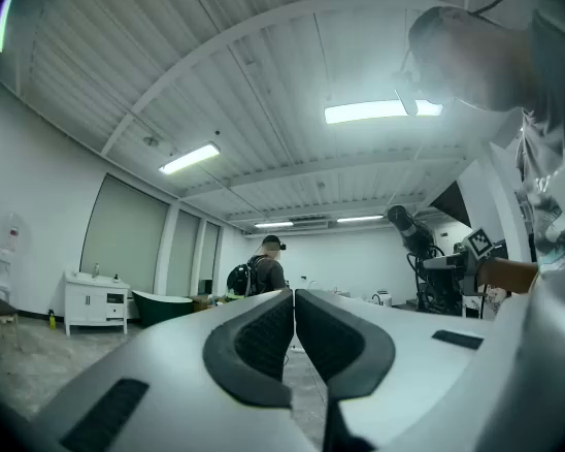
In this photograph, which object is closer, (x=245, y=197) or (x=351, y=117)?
(x=351, y=117)

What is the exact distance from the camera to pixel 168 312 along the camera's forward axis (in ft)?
7.453

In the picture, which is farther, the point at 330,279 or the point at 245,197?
the point at 330,279

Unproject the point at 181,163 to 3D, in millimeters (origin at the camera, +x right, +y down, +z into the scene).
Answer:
(-1366, -815, 1812)

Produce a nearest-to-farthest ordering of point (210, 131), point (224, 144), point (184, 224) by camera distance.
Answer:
point (210, 131) < point (224, 144) < point (184, 224)

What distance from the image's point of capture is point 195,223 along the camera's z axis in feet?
12.844

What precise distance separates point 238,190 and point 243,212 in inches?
50.73

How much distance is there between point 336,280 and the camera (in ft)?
14.830

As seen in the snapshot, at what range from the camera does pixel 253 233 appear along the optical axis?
17.865 ft

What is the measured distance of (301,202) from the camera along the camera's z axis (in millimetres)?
3776

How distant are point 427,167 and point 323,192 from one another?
2.105 metres

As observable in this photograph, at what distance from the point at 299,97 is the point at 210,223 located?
4.145 meters

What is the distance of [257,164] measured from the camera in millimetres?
2387

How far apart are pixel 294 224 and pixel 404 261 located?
367.2cm

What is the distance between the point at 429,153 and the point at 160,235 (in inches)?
205.75

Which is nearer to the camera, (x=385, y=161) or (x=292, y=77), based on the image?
(x=292, y=77)

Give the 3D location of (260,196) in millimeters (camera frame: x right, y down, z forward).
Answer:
(-514, -672, 3510)

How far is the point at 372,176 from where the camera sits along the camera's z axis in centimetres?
252.1

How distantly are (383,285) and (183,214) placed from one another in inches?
231.56

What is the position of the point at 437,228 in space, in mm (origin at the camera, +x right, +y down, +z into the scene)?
(5021, 183, 3705)

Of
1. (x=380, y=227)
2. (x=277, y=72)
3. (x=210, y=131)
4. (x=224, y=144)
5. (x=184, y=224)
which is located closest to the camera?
(x=277, y=72)

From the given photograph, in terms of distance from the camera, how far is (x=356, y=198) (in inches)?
134.01

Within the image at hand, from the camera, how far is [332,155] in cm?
208.0
